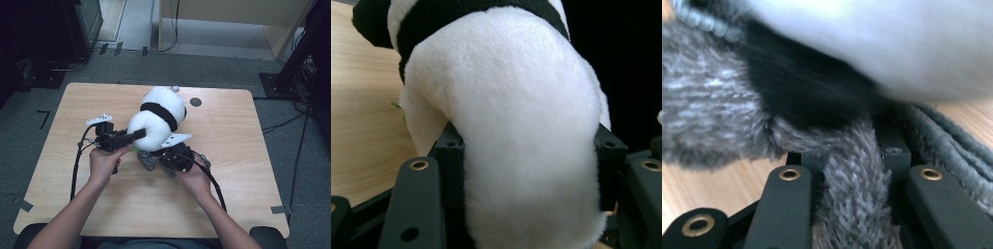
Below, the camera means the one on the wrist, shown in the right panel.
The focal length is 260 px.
- Checking: how far is the grey fuzzy cloth at 690,105 from my camera right now?
A. 79 mm
B. 37 mm
- A
- So how far away from us is pixel 832,35 in this picture?
A. 40 mm
B. 121 mm
C. 69 mm
D. 23 mm
- C
- In the actual world, the grey fuzzy cloth at 690,105 is how far from pixel 960,225?
A. 123 mm
B. 79 mm
- B
- nearer the camera? pixel 716,69 or pixel 960,225
A. pixel 960,225
B. pixel 716,69
- A
